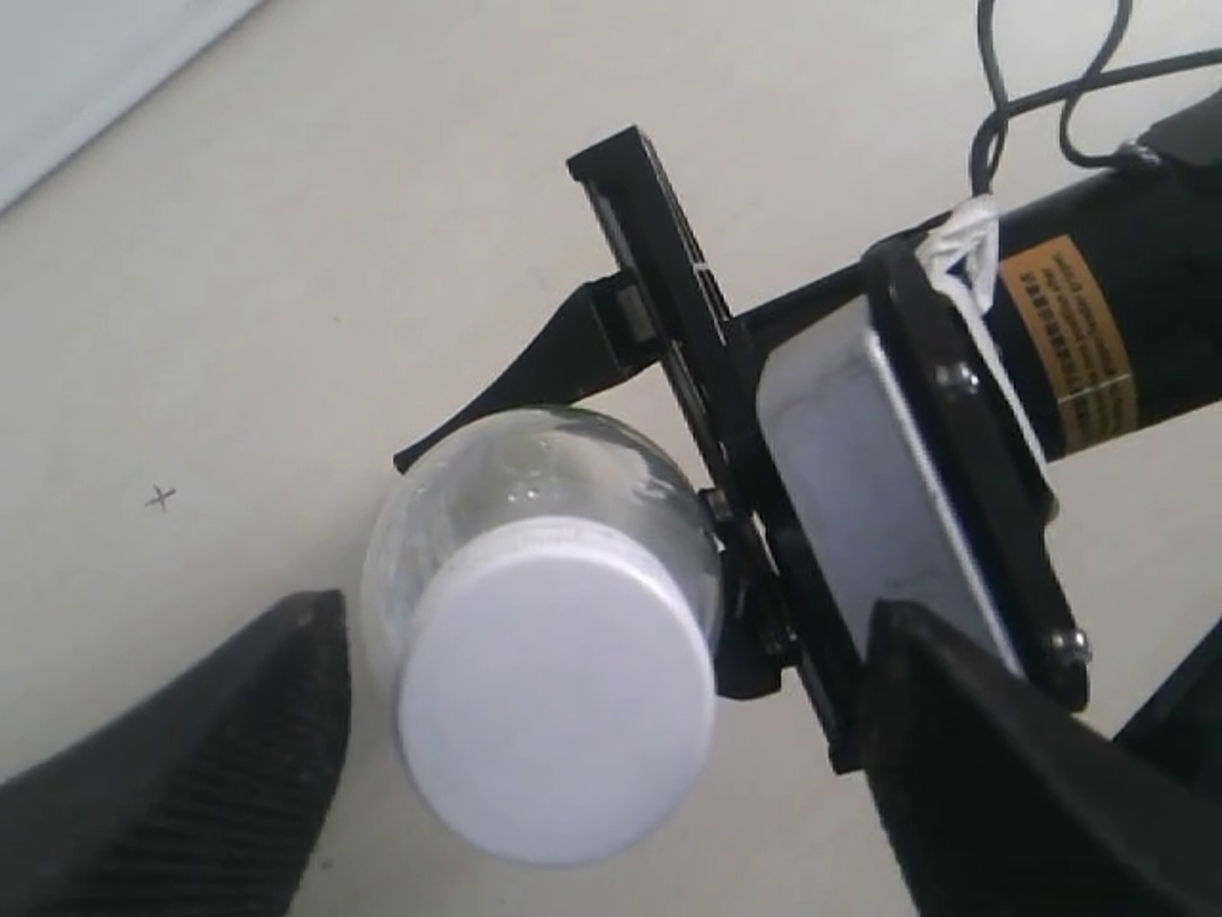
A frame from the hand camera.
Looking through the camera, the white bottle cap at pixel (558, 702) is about 0.105 meters away.
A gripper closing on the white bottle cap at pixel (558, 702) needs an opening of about 0.035 meters.
